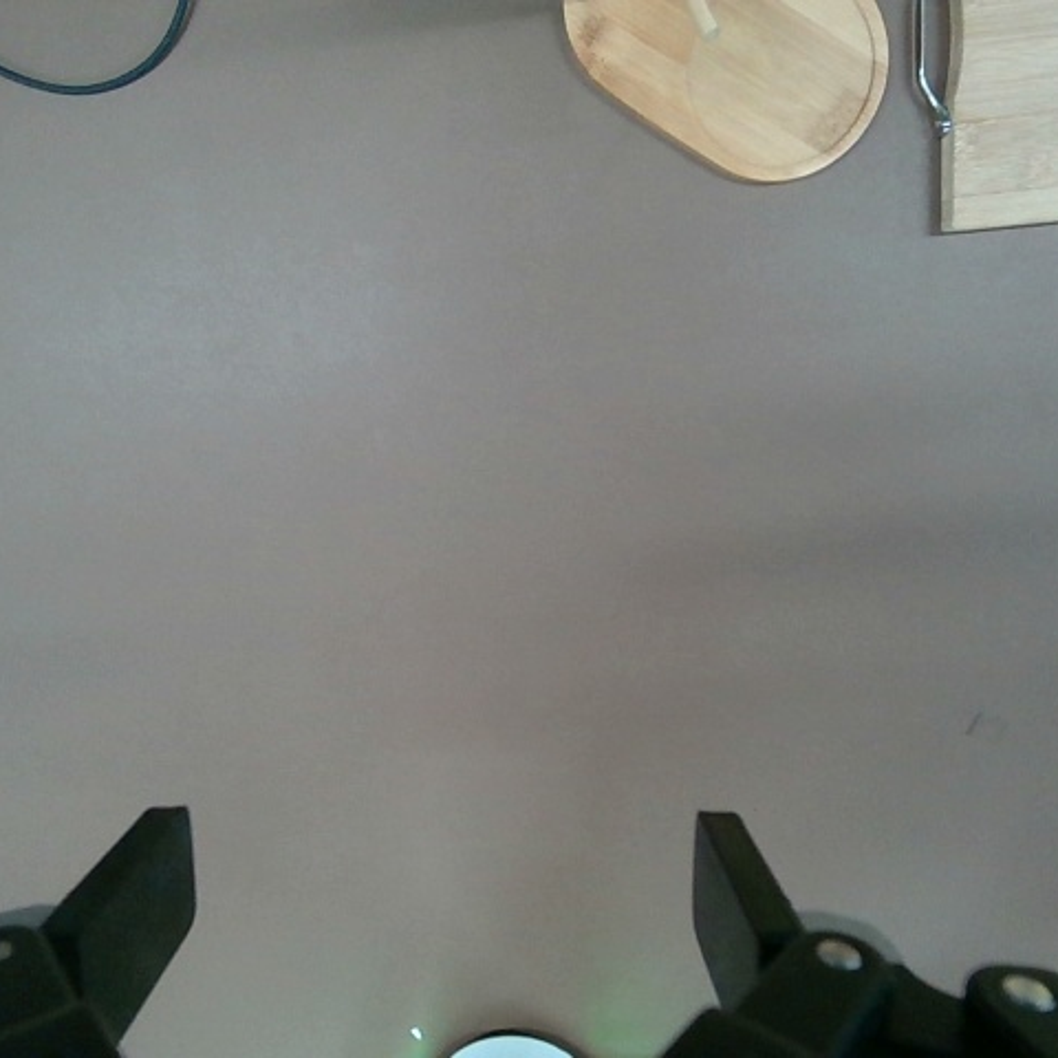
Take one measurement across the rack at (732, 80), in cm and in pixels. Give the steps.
Real span ≈ 18.1 cm
Edges: (602, 91), (882, 91)
Apparent span = 882 − 602 = 280 px
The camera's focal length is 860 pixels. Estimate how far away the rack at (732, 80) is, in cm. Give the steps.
Distance from the camera = focal length × real span ÷ apparent span = 860 × 18.1 ÷ 280 = 55.6 cm
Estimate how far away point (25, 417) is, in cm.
62.4
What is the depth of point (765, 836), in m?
0.671
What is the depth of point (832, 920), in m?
0.684
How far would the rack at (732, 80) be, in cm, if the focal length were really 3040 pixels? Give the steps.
Distance from the camera = focal length × real span ÷ apparent span = 3040 × 18.1 ÷ 280 = 196.5 cm
